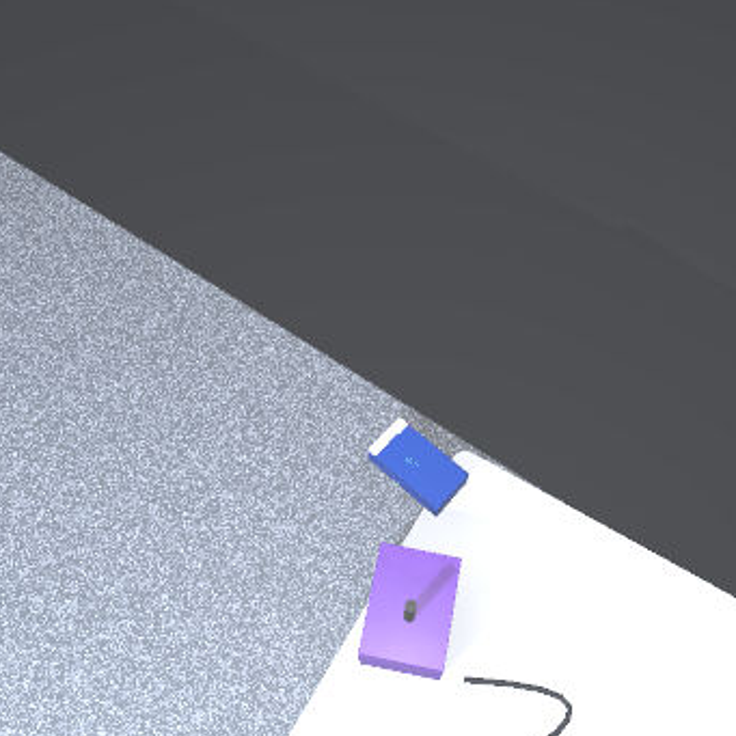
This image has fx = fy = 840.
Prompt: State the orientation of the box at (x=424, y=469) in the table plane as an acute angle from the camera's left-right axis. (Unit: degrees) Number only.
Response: 42

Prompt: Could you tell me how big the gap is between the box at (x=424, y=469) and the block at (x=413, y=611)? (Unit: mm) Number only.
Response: 44

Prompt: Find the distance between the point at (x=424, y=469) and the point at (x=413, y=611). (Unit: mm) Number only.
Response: 148

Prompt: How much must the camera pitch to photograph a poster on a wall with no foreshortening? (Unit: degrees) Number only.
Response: 64

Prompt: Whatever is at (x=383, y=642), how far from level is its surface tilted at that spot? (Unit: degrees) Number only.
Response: 0

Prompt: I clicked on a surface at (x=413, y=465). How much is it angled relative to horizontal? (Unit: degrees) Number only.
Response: 0

